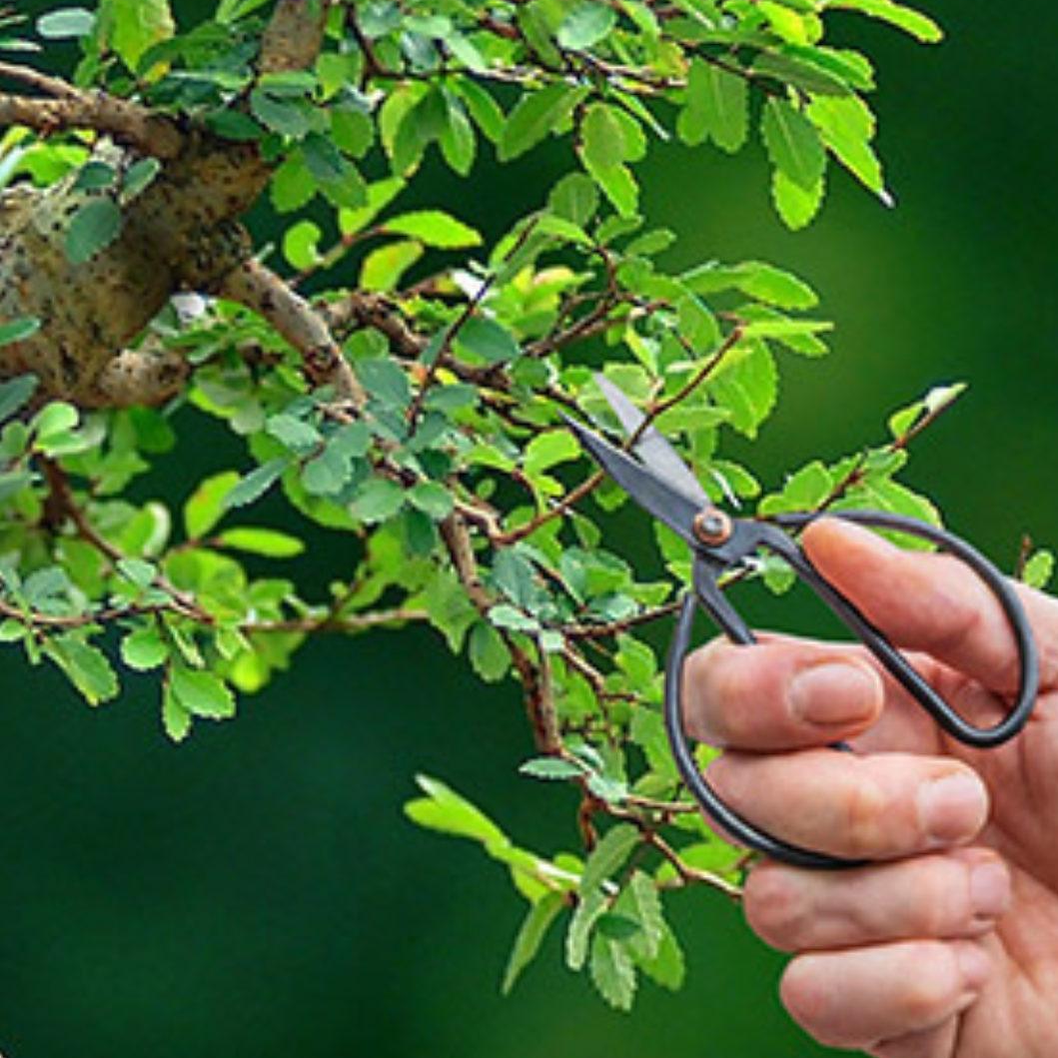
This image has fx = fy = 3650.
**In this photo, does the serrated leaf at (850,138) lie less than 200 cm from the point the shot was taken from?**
Yes

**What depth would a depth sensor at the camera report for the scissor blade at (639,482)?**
About 74.1 cm

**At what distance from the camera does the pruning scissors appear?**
About 73.7 cm

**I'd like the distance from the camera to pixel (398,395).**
About 75.5 cm

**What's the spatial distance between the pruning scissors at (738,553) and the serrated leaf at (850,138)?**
About 9.3 cm

